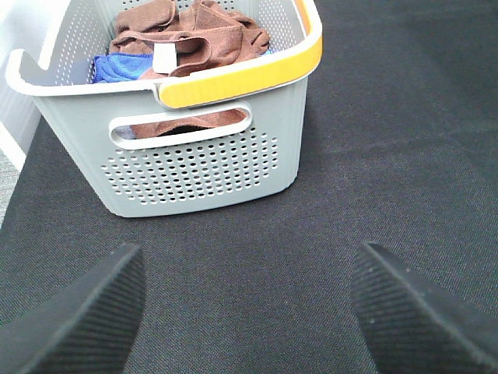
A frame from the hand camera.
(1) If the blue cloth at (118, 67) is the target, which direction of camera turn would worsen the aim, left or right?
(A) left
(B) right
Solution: B
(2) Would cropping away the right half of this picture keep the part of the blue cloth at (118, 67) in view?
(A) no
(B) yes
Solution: B
